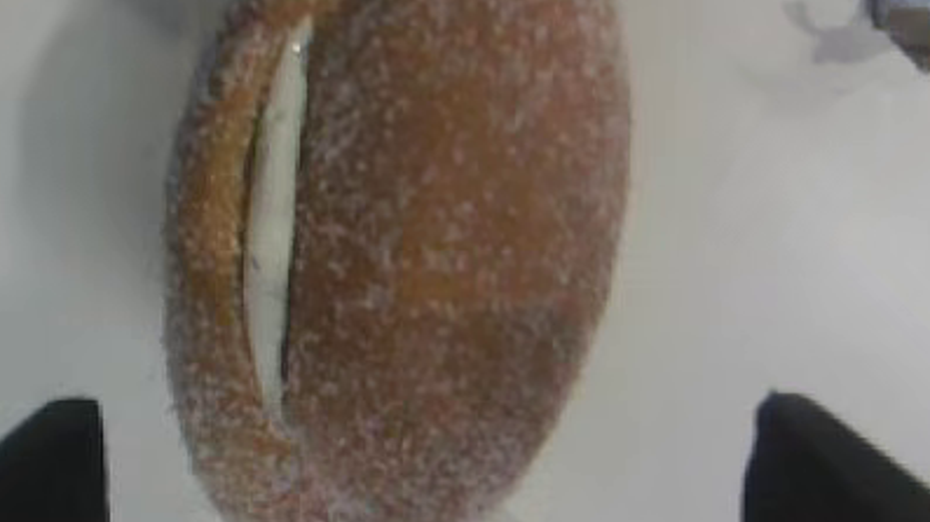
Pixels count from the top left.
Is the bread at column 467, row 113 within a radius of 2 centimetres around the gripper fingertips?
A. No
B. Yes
A
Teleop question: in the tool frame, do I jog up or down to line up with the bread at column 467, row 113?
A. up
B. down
A
